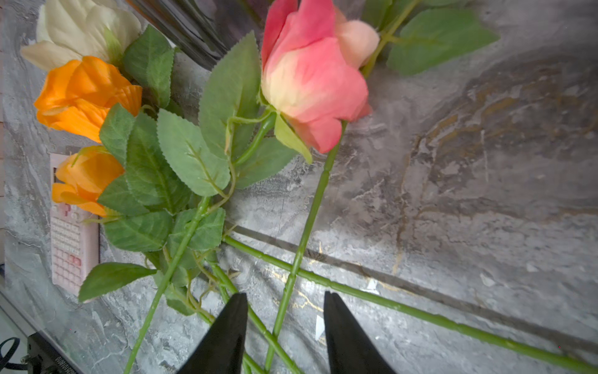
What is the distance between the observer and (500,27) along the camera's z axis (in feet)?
0.355

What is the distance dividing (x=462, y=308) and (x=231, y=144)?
16.3 cm

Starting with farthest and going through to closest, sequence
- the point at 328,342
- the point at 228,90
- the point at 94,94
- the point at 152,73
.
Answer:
1. the point at 152,73
2. the point at 94,94
3. the point at 228,90
4. the point at 328,342

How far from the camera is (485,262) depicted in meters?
0.117

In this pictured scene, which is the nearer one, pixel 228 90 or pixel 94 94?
pixel 228 90

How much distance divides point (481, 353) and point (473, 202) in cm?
8.2

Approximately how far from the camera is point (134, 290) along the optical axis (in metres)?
0.241

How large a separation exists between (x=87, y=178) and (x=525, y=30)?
29.0 cm

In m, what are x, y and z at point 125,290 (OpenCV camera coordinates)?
(-0.191, 0.117, 0.248)

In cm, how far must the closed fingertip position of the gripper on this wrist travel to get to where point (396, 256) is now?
8.0

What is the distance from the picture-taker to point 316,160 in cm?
15.0

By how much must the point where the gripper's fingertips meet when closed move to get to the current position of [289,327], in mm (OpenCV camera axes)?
(1, 56, 72)

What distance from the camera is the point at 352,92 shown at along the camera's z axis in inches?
3.63

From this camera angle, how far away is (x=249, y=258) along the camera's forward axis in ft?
0.582

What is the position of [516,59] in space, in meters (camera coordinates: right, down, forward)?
(0.117, -0.060, 0.107)

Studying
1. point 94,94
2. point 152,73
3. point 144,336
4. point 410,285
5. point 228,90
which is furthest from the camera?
point 144,336

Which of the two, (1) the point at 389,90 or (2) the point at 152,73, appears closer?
(1) the point at 389,90

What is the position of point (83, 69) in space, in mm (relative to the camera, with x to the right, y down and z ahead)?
(-148, -78, 152)

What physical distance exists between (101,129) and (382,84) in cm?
19.6

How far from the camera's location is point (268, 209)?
0.167 metres

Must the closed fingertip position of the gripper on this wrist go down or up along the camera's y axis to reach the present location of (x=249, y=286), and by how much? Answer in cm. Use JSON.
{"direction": "down", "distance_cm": 3.1}

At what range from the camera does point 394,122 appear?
0.129 meters

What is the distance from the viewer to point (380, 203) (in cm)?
13.6

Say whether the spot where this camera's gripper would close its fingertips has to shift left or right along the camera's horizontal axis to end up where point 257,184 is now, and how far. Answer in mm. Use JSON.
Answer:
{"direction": "left", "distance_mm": 25}

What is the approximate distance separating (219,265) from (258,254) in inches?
1.76

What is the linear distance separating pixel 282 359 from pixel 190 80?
0.761ft

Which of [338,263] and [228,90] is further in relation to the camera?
[338,263]
